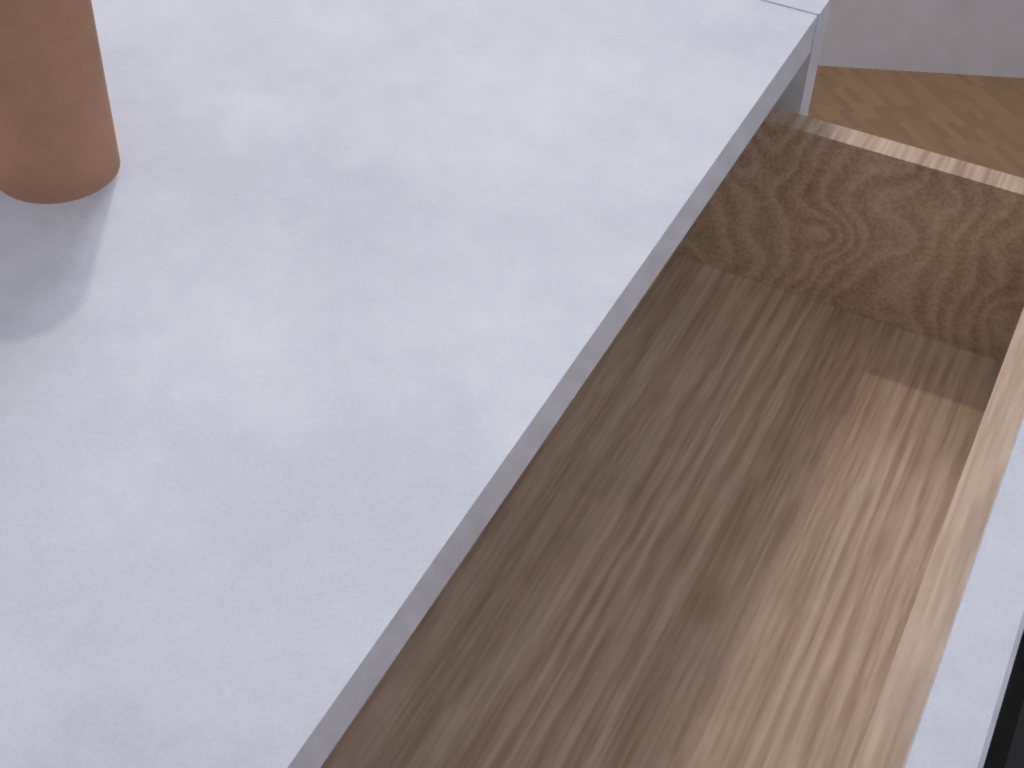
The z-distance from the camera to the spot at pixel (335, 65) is thirty-eight centimetres.
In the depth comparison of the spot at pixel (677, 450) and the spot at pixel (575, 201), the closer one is the spot at pixel (575, 201).
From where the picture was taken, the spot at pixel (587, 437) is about forty centimetres away.
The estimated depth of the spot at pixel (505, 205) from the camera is thirty-three centimetres.
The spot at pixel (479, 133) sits thirty-six centimetres from the camera.
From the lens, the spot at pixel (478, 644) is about thirty-five centimetres away.
